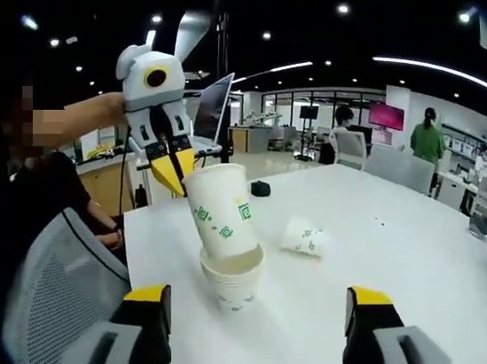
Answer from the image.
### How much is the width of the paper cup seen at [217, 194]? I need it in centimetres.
Something like 5.4 centimetres.

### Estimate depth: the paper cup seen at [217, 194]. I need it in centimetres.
The depth is 16.2 centimetres.

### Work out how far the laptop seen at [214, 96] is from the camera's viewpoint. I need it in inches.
It's roughly 23.0 inches from the lens.

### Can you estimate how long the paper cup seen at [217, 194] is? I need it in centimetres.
Looks like 8.5 centimetres.

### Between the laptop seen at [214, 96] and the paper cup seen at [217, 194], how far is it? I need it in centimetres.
About 56.7 centimetres, straight-line.

